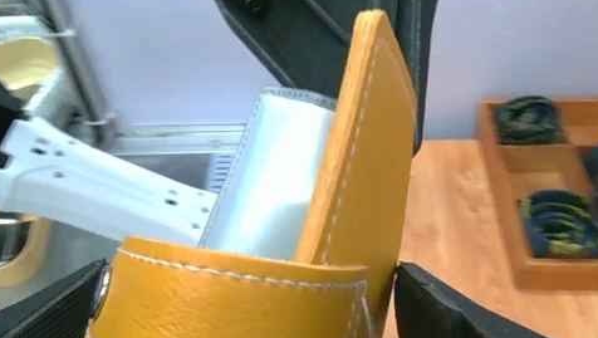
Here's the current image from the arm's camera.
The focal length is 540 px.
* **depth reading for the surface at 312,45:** 0.173 metres
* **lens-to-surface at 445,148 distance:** 0.728 metres
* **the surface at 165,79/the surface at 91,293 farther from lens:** the surface at 165,79
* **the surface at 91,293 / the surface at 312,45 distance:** 0.099 metres
